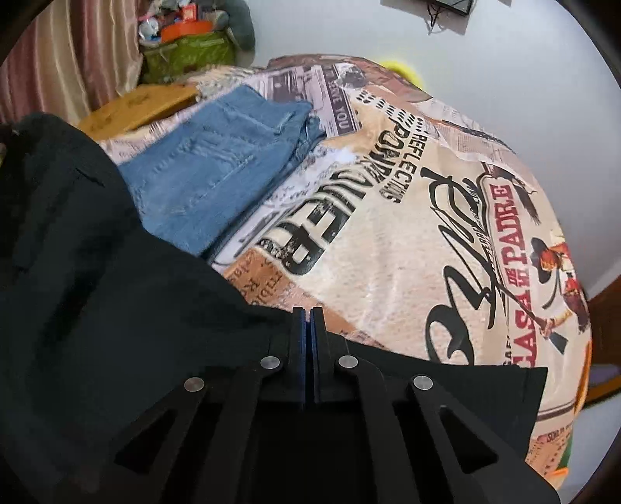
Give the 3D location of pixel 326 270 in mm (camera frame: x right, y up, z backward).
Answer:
(15, -8, -154)

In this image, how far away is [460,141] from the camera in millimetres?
303

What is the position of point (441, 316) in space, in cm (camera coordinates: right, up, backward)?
(9.6, -4.1, -14.3)

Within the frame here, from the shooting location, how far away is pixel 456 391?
10.5cm

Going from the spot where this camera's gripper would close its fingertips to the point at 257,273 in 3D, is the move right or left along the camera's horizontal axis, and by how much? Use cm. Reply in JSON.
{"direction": "left", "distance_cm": 2.9}

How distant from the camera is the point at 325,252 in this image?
0.158 meters

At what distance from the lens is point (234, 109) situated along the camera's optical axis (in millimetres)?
287

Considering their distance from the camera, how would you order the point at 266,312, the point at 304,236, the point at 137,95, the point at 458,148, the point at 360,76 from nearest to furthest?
the point at 266,312, the point at 304,236, the point at 458,148, the point at 360,76, the point at 137,95

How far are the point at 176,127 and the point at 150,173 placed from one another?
96 mm

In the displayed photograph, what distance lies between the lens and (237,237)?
0.185m

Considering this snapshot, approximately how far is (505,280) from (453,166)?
178mm

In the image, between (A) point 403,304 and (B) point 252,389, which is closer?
(B) point 252,389

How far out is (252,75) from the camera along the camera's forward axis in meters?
0.398

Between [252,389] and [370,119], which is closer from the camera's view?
[252,389]

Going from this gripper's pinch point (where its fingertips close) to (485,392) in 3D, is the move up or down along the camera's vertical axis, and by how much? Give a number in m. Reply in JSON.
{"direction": "down", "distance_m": 0.050}

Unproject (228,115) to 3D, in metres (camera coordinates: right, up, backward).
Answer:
(-0.106, 0.200, -0.281)

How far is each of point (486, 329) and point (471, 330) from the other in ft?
0.061

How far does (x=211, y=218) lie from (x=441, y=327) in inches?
7.48

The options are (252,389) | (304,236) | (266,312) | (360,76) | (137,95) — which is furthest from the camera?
(137,95)

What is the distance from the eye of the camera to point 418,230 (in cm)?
17.4

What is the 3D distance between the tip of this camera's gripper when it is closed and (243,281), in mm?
45

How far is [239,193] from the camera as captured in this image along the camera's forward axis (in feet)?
0.662

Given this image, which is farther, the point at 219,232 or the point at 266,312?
the point at 219,232

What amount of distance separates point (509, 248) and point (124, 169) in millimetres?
485

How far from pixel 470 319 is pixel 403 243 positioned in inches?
3.11

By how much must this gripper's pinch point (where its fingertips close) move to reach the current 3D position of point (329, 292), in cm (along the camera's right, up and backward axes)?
(1.5, 1.5, -2.0)

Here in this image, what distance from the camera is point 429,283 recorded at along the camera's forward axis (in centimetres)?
15.2
